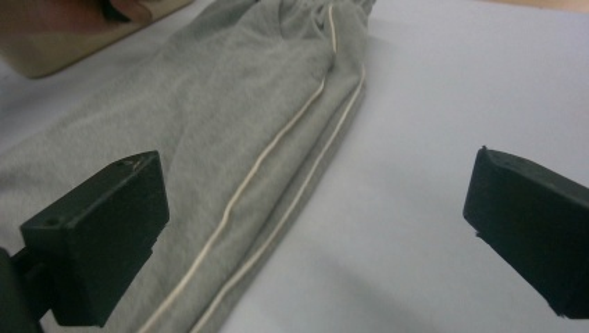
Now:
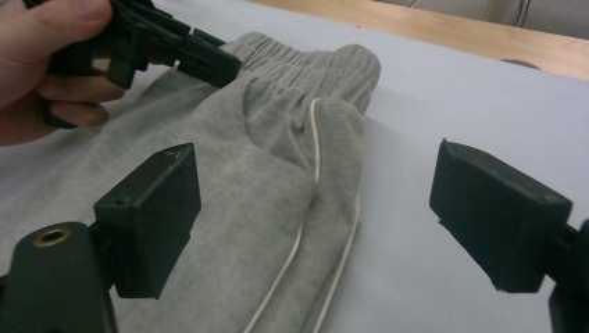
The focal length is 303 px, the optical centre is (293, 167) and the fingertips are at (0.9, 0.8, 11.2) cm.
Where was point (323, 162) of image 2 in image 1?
[338, 43]
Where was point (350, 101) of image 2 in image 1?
[358, 4]
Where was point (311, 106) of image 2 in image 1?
[329, 9]
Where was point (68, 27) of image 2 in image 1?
out of view
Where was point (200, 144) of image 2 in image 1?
[247, 37]
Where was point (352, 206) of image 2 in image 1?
[360, 66]
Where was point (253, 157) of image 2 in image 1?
[287, 44]
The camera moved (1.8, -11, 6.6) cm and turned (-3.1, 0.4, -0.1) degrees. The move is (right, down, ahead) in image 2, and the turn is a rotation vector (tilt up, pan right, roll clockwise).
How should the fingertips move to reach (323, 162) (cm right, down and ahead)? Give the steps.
Same point in image 1: (338, 43)
Lens distortion: small
Without the rotation = (338, 43) rotated by (3.1, -0.4, 0.1) degrees = (337, 24)
Disparity in y = 24 - 162 = -138 px
Pixels from centre = 24 - 167 = -143 px
Depth = (focal length * move down - pixels from centre * move ahead) / disparity = (303 * (-11) - (-143) * 6.6) / (-138) = (-3333 - (-943.8)) / (-138) = -2389.2 / (-138) = 17.3 cm
Right of the camera = (x - centre x) * depth / focal length = (323 - 293) * 17.3 / 303 = 1.7 cm
Down from the camera = (y - centre y) * depth / focal length = (162 - 167) * 17.3 / 303 = -0.3 cm
From the fingertips = (right, down, depth) - fingertips = (1.7, -0.3, 17.3) - (0.9, 0.8, 11.2) = (0.8, -1.1, 6.1) cm
Is that point where the fingertips would close? no
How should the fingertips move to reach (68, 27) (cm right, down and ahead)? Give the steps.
Same point in image 1: out of view, so can't triangulate
Depth by eye: about 18.2 cm
Right of the camera: about -13.7 cm
Down from the camera: about -8.6 cm
From the fingertips = (right, down, depth) - fingertips = (-13.7, -8.6, 18.2) - (0.9, 0.8, 11.2) = (-14.6, -9.4, 7.0) cm
Is that point where the fingertips would close? no
